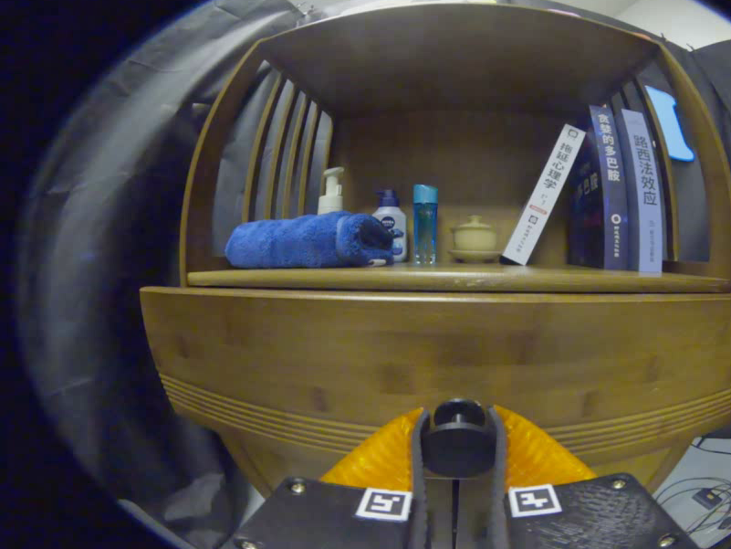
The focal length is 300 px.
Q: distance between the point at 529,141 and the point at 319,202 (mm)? 416
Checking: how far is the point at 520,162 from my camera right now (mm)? 476
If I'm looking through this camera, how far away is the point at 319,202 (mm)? 506
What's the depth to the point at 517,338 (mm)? 150
